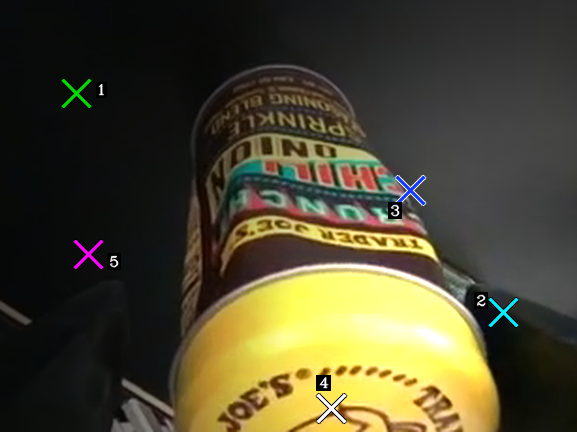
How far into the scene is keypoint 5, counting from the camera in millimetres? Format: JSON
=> {"estimate_mm": 201}
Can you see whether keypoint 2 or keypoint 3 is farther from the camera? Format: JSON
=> {"estimate": "keypoint 3"}
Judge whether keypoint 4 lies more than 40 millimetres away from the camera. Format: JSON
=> {"estimate": true}
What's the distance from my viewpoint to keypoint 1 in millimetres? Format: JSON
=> {"estimate_mm": 171}
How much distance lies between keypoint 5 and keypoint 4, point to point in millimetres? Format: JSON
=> {"estimate_mm": 139}
